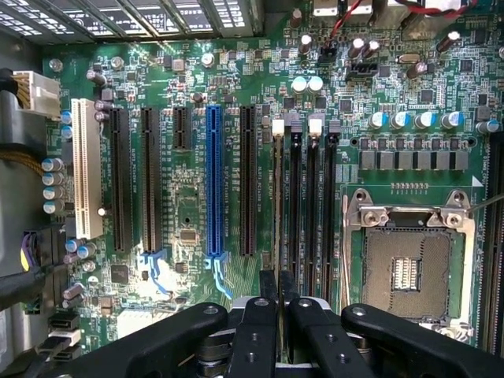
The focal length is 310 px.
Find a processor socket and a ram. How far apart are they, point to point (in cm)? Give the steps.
Processor socket: pixel (409, 272), depth ≈ 18.5 cm
Ram: pixel (276, 198), depth ≈ 18.4 cm
Difference across the image ≈ 9.1 cm
Depth difference = 18.5 − 18.4 = 0.1 cm
Straight-line distance = √(difference across the image² + depth difference²) = √(9.1² + 0.1²) = 9.1 cm
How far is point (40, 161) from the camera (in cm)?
19.8
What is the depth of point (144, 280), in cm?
20.3
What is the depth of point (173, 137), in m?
0.189
